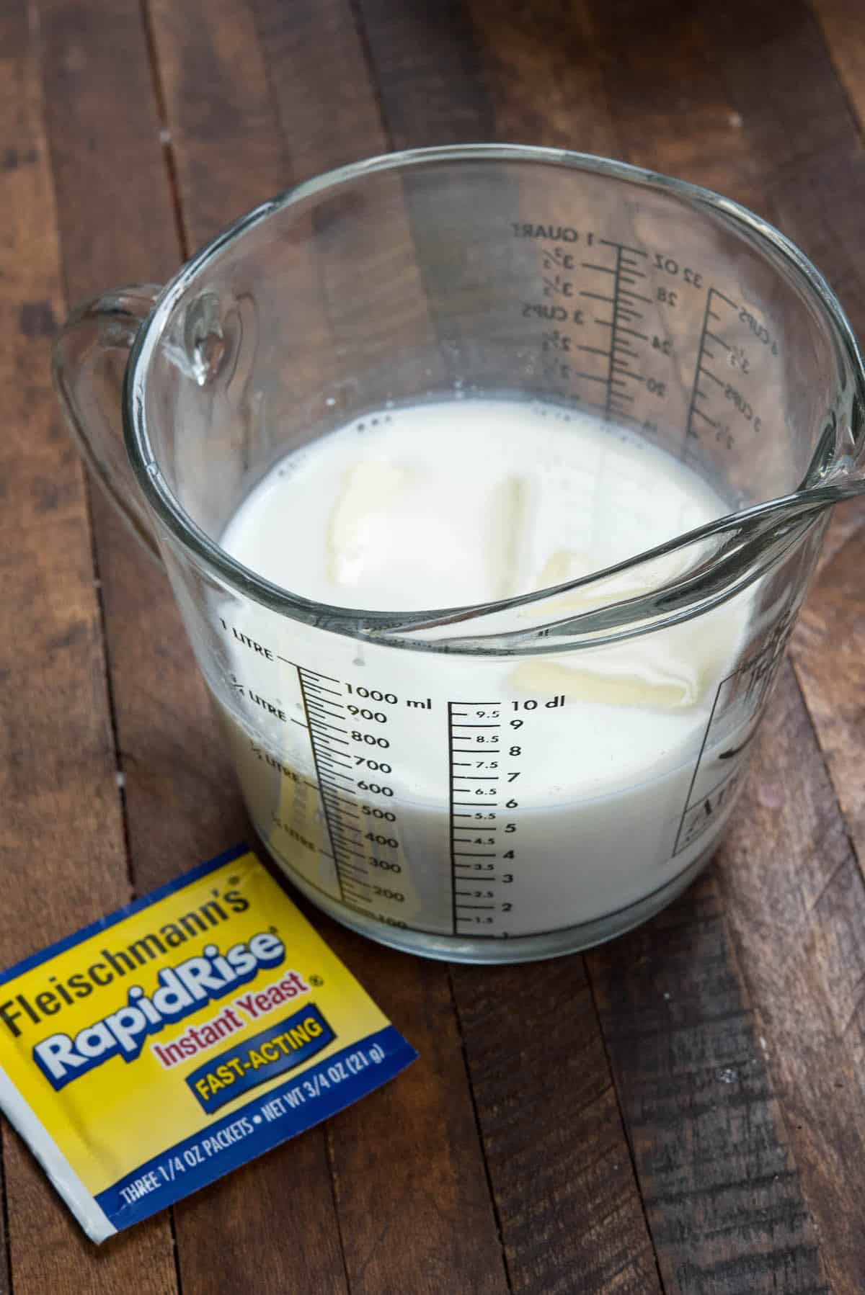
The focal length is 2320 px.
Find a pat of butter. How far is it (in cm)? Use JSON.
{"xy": [362, 517], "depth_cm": 53.3}
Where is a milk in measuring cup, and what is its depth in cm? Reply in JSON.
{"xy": [476, 729], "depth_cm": 45.1}
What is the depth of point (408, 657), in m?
0.435
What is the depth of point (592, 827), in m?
0.472
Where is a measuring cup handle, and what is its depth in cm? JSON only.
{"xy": [101, 392], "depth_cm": 52.6}
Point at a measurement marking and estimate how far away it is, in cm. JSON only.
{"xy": [321, 793], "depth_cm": 48.0}
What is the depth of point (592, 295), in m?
0.550
